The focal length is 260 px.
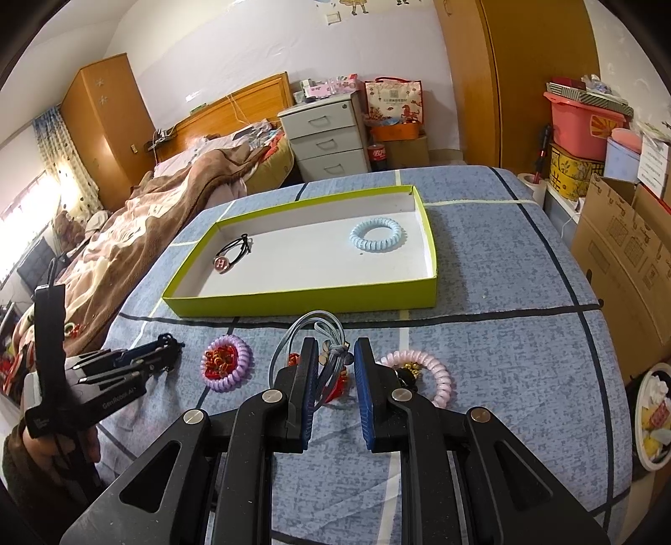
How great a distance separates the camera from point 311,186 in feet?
1.318

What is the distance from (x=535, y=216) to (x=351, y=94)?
4.025ft

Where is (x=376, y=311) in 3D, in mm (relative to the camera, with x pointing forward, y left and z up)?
(199, -33, -23)

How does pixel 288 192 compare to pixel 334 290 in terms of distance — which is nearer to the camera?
pixel 334 290

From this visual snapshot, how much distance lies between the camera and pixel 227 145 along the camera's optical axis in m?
1.339

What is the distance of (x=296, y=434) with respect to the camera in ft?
0.200

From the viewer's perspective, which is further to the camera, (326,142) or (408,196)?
(326,142)

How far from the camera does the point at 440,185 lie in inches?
12.12

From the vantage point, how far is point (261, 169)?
107.8cm

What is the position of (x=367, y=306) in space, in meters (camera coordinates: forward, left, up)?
(0.194, -0.025, -0.019)

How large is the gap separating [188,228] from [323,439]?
455mm

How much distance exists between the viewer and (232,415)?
6.7 cm

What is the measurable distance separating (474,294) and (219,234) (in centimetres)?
32.8

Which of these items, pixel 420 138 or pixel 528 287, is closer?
pixel 528 287

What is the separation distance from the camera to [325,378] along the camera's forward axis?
0.117 metres

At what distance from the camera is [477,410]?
62 millimetres

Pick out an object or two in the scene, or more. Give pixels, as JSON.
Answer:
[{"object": "pale pink spiral coil band", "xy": [436, 373]}]

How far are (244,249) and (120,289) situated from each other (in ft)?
1.547
